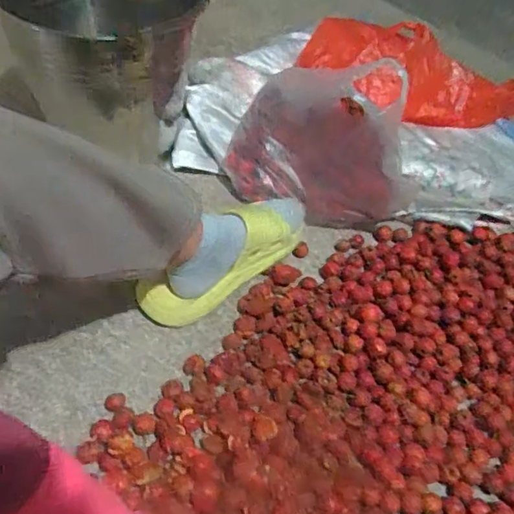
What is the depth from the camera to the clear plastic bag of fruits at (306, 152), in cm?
73.3
